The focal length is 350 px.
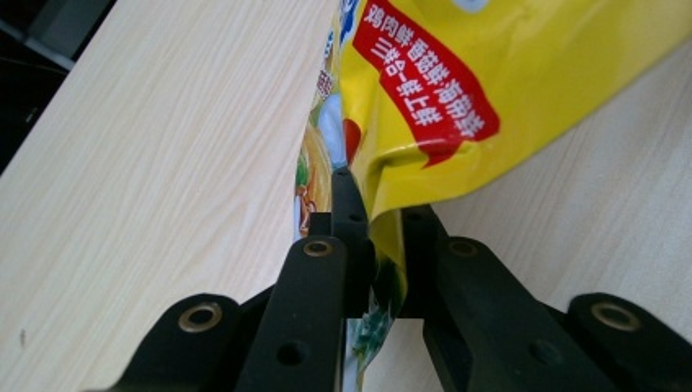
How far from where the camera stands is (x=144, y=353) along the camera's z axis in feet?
0.169

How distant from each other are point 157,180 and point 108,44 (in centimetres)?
23.6

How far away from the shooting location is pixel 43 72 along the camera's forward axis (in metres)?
1.434

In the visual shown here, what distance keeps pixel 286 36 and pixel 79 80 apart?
0.963ft

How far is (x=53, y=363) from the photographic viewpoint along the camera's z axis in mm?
261

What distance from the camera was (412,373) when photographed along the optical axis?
158mm

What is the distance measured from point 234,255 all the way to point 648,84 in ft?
0.764

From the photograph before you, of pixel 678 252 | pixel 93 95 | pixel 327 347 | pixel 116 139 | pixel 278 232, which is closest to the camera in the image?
pixel 327 347

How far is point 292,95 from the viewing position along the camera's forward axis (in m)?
0.248

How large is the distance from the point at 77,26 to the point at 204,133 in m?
1.446

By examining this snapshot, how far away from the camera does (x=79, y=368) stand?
248 mm

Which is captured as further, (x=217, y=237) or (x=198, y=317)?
(x=217, y=237)

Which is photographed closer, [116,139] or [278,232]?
[278,232]

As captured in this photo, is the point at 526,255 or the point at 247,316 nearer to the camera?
the point at 247,316

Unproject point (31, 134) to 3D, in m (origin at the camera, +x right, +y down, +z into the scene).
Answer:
(-0.366, -0.071, 0.411)

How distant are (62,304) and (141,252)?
3.47 inches

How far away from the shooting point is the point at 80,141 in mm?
355

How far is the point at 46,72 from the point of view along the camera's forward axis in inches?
56.71

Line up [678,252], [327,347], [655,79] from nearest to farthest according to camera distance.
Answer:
[327,347]
[678,252]
[655,79]

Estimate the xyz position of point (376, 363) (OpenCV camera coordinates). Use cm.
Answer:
(1.5, 7.9, 16.6)

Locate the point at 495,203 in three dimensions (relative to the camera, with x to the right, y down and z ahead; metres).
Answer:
(0.072, 0.004, 0.167)

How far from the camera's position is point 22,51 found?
4.419ft

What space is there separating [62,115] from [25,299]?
205 millimetres
